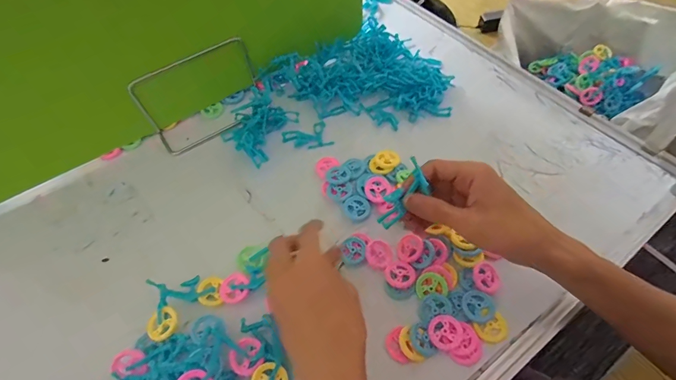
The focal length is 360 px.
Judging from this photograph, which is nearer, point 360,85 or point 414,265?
point 414,265

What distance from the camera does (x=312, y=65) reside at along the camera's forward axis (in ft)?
1.616

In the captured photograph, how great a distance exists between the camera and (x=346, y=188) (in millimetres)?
415

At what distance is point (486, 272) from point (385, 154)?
6.72 inches

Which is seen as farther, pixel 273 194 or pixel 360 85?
pixel 360 85

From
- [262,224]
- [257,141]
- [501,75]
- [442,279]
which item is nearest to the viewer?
[442,279]

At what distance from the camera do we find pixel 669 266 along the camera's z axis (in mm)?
854

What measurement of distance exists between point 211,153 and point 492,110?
0.370m

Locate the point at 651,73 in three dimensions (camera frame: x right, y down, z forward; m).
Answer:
(0.546, -0.202, 0.630)

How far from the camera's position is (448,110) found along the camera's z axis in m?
0.476

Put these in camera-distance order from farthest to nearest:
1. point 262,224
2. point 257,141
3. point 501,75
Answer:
point 501,75, point 257,141, point 262,224

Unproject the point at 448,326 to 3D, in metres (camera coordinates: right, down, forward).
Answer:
(0.099, 0.122, 0.324)

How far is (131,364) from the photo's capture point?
31.4cm

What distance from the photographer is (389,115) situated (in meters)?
0.476

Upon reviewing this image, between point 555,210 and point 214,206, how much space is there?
0.386 meters

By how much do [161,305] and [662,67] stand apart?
2.729 feet

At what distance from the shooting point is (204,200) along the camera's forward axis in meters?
0.426

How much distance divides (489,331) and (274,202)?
0.848 feet

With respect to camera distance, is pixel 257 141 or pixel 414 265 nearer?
pixel 414 265

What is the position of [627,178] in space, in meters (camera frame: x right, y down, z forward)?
(0.332, -0.013, 0.415)

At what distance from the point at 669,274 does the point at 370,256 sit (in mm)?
900

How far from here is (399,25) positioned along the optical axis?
595 millimetres

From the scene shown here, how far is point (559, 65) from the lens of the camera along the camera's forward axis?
2.128 ft
